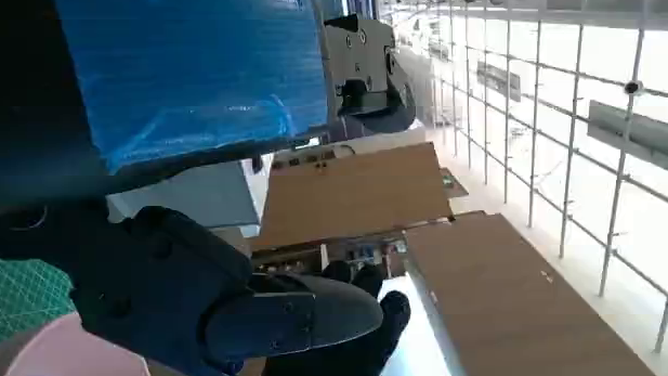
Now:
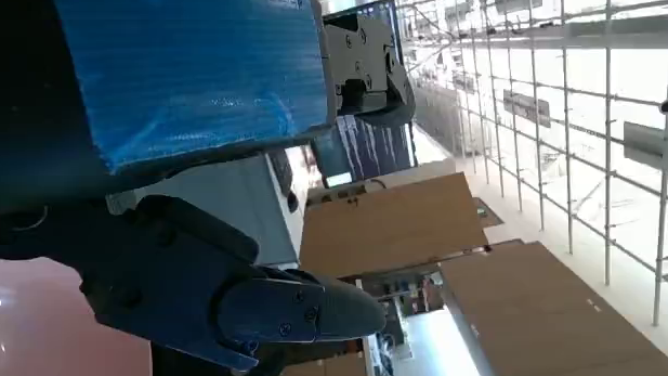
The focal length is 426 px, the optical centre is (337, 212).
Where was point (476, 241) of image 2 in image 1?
[441, 211]
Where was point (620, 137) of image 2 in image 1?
[585, 115]
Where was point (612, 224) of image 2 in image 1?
[570, 200]
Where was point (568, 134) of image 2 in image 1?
[537, 110]
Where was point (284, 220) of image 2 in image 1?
[245, 179]
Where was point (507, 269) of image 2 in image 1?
[468, 239]
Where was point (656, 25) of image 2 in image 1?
[629, 4]
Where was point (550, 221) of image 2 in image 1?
[513, 194]
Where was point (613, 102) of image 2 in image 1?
[581, 80]
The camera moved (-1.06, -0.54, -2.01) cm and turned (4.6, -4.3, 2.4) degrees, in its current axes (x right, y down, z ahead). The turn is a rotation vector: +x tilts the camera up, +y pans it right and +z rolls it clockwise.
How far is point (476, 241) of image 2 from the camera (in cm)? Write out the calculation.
Same point in image 1: (441, 211)
Lens distortion: small
Corrected for the turn = (441, 211) rotated by (-4.6, 4.3, -2.4) degrees = (476, 240)
Parallax in y = 240 - 241 = -1 px, too small to triangulate
Estimated depth ~ 344.0 cm
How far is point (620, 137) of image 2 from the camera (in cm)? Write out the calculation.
Same point in image 1: (585, 115)
Lens distortion: small
Corrected for the turn = (585, 115) rotated by (-4.6, 4.3, -2.4) degrees = (621, 135)
Parallax in y = 135 - 137 = -2 px, too small to triangulate
Estimated depth ~ 265.3 cm
